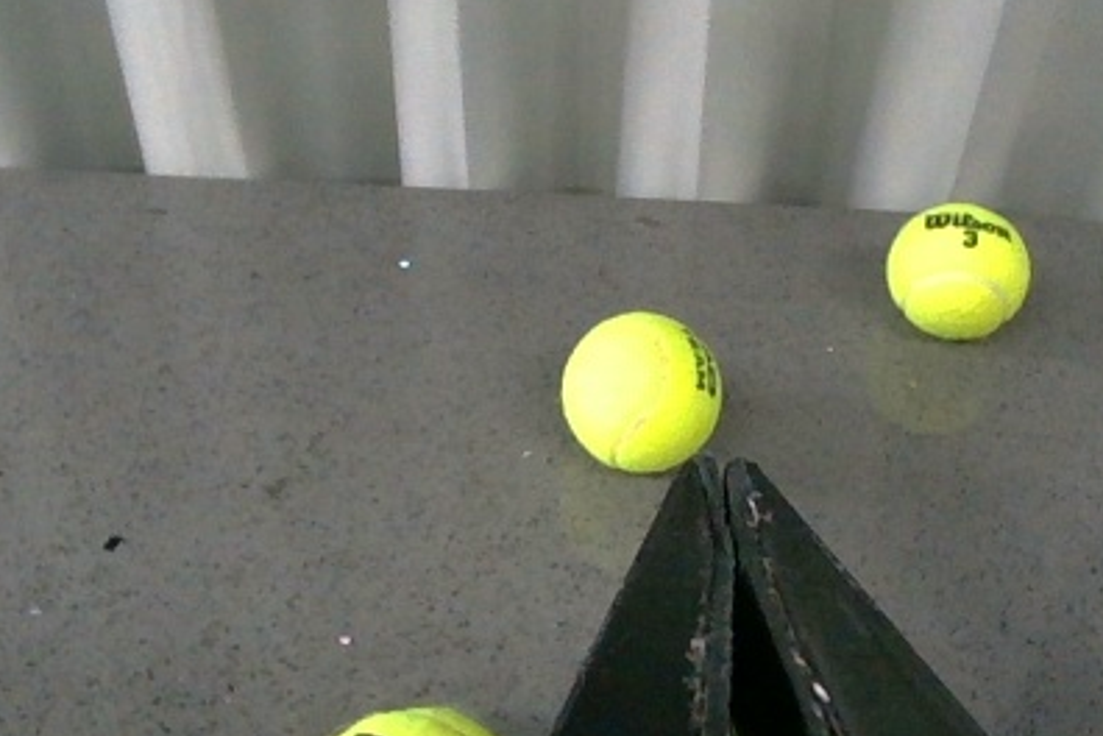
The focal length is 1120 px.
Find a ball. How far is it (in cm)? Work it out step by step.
Location: (639, 380)
Edges: (585, 449), (695, 339)
Size in the image = √((695 - 585)² + (449 - 339)²) = 156 px
True size ≈ 6.3 cm
Distance = focal length × true size / size in the image = 1120 × 6.3 / 156 = 45.2 cm
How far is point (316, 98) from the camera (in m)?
0.662
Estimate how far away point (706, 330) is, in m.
0.562
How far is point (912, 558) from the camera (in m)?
0.445
